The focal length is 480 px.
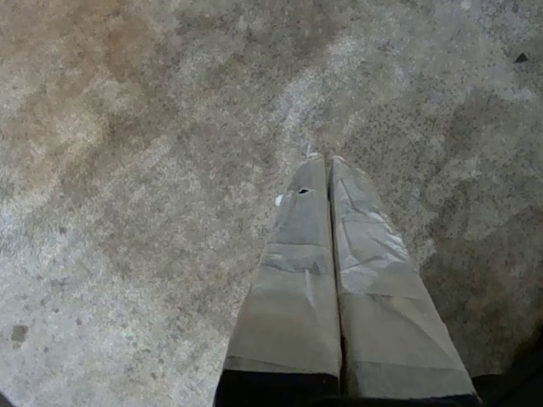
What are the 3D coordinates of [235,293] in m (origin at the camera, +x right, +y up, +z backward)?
(-0.043, -0.106, -0.560)

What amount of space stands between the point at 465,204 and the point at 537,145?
0.106 m

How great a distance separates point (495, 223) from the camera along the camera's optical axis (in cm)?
54.8

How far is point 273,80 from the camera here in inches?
21.38

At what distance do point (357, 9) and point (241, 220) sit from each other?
276mm

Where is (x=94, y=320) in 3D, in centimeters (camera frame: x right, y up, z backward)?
(-21.1, -13.9, -56.9)

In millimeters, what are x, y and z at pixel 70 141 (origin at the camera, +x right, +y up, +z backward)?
(-235, 72, -555)

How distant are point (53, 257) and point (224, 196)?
0.216 meters

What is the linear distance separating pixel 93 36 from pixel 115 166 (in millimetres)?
153

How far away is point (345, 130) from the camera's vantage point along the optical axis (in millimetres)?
545

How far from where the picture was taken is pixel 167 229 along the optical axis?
558 mm

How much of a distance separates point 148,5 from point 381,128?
11.93 inches

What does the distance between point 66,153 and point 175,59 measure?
16.8 centimetres

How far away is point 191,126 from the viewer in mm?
549

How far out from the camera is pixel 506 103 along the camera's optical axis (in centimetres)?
53.7

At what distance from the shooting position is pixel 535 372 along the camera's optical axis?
1.221 ft

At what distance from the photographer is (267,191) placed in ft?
1.810

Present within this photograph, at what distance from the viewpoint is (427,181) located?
54.6 cm
